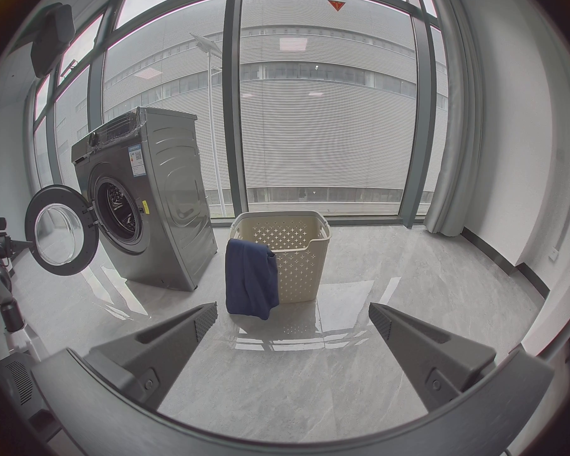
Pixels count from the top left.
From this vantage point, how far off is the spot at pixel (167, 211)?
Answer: It's about 22.2 in away.
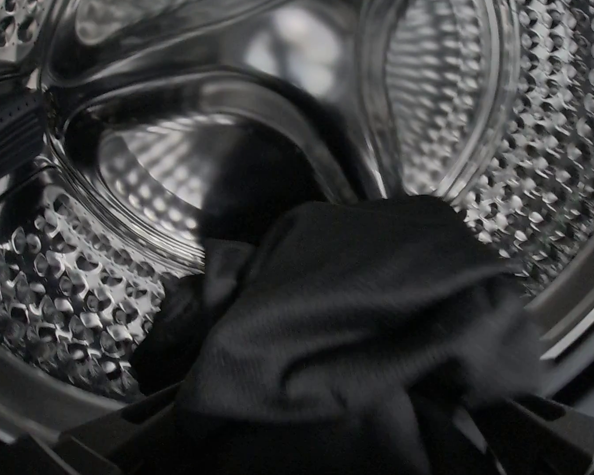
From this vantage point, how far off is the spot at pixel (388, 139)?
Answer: It's about 8.1 in away.
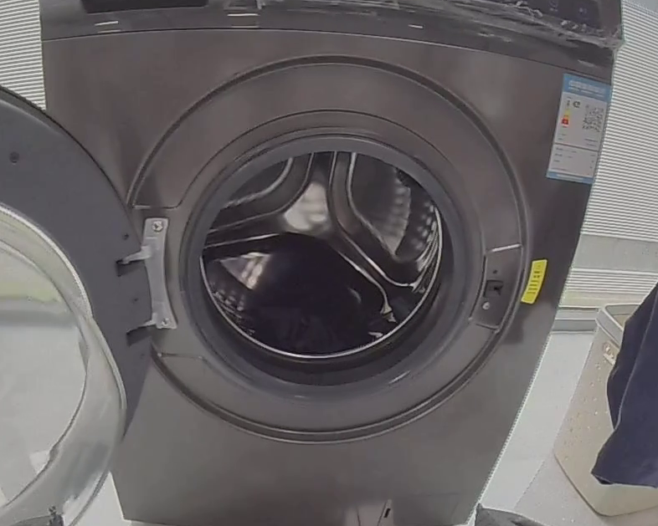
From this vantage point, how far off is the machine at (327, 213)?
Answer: It's about 28.9 in away.
